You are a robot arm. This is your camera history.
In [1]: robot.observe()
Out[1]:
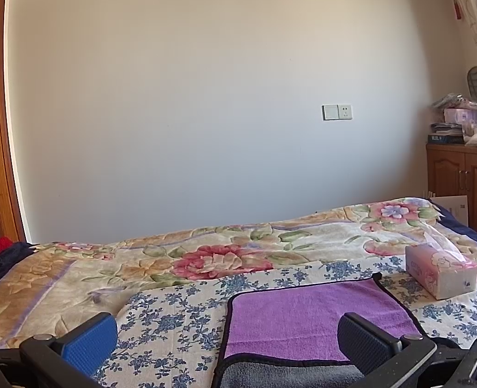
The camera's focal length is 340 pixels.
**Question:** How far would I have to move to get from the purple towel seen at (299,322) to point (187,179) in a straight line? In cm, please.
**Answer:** 147.1 cm

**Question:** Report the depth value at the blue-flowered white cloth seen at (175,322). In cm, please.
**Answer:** 54.9 cm

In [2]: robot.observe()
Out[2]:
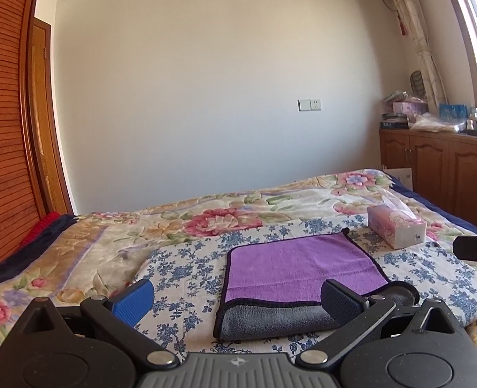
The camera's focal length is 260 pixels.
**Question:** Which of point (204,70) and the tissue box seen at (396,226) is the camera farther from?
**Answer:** point (204,70)

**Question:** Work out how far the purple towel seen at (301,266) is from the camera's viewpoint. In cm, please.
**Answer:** 47.9 cm

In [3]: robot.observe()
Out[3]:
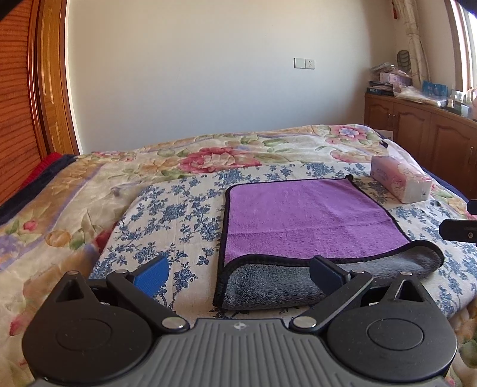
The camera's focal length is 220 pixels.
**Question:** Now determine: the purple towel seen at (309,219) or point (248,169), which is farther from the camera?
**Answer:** point (248,169)

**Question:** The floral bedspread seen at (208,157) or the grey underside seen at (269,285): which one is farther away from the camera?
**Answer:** the floral bedspread

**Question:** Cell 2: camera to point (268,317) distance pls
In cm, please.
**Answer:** 31.5 cm

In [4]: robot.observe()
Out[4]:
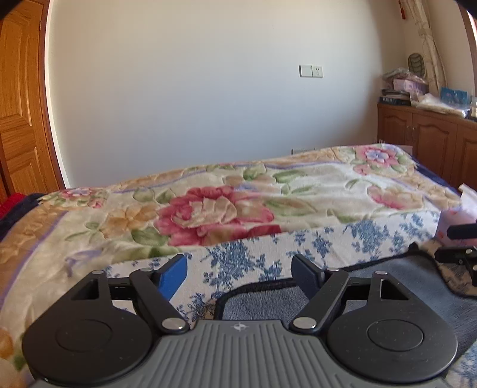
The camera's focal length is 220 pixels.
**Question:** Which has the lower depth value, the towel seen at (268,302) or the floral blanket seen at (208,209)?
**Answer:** the towel

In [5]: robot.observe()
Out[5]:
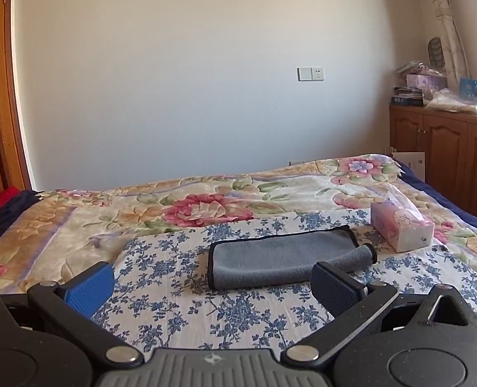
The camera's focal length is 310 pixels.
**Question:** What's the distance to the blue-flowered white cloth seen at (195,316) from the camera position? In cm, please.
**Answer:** 42.8 cm

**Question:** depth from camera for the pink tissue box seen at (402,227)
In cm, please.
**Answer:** 53.4 cm

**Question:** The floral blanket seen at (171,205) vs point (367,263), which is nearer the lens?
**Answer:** point (367,263)

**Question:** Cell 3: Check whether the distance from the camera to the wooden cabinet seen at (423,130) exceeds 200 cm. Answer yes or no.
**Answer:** no

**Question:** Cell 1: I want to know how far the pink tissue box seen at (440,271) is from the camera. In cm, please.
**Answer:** 49.5 cm

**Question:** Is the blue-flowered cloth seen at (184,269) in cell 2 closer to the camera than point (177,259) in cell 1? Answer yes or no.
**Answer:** yes

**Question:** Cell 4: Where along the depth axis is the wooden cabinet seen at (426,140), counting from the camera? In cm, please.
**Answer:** 98.0 cm

